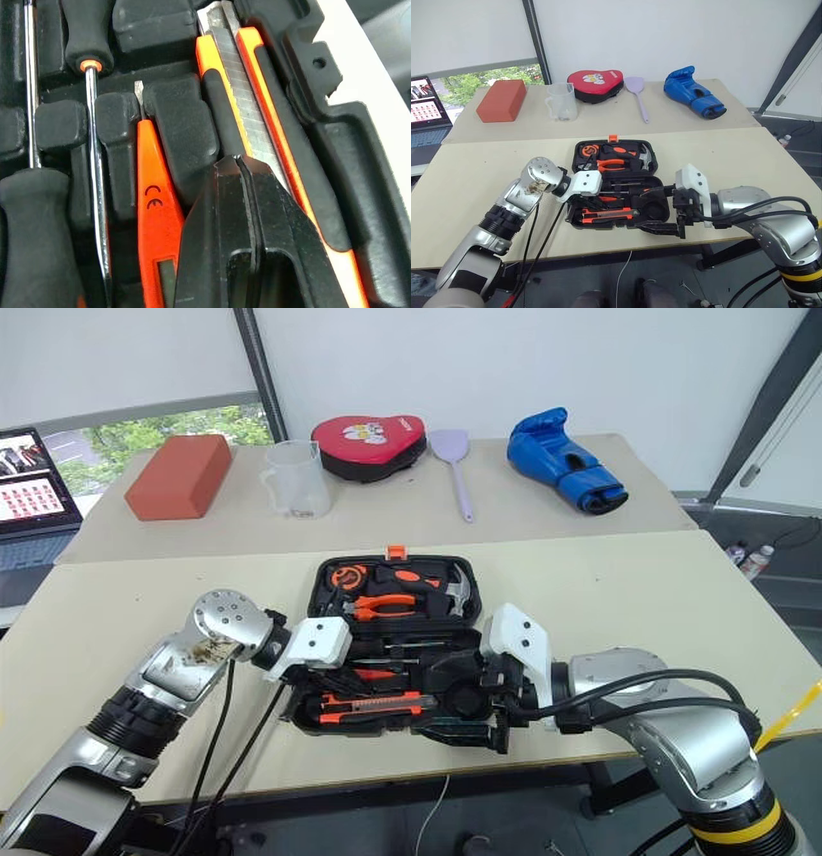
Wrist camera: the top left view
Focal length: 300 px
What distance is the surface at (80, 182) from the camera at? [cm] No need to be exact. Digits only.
11
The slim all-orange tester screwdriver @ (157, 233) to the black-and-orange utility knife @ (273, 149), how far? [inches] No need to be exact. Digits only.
2
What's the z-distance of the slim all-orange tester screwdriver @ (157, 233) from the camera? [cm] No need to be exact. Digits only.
10
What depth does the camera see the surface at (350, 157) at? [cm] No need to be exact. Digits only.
10
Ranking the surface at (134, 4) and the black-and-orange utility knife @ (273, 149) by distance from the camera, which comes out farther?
surface at (134, 4)
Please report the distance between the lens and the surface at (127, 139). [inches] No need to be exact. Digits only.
4
